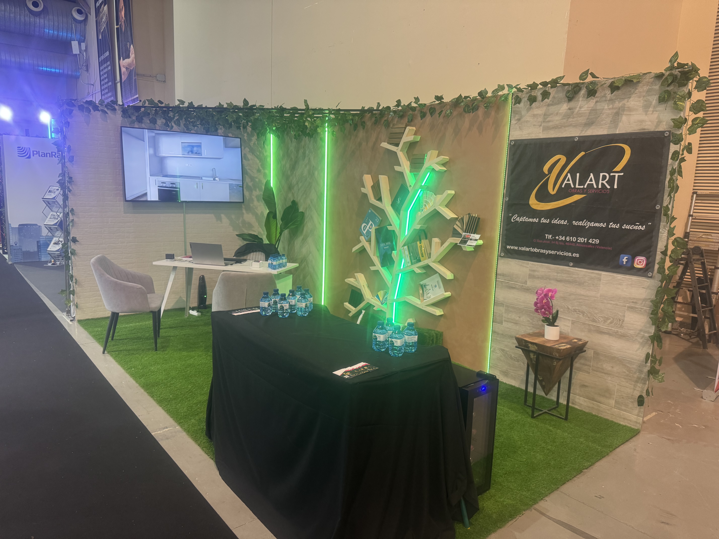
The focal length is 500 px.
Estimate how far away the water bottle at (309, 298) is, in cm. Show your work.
Endpoints: (306, 288), (311, 310)
True size ≈ 13.2 cm
Size in the image = √((311 − 306)² + (310 − 288)²) = 23 px
Distance from the camera = focal length × true size ÷ size in the image = 500 × 13.2 ÷ 23 = 287.0 cm
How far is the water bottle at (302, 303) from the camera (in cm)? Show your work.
Endpoints: (302, 290), (302, 316)
True size ≈ 15.9 cm
Size in the image = 316 − 290 = 26 px
Distance from the camera = focal length × true size ÷ size in the image = 500 × 15.9 ÷ 26 = 305.8 cm
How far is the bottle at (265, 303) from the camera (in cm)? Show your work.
Endpoints: (265, 291), (265, 315)
True size ≈ 13.7 cm
Size in the image = 315 − 291 = 24 px
Distance from the camera = focal length × true size ÷ size in the image = 500 × 13.7 ÷ 24 = 285.4 cm
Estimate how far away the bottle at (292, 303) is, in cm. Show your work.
Endpoints: (290, 289), (294, 313)
True size ≈ 15.4 cm
Size in the image = √((294 − 290)² + (313 − 289)²) = 24 px
Distance from the camera = focal length × true size ÷ size in the image = 500 × 15.4 ÷ 24 = 320.8 cm
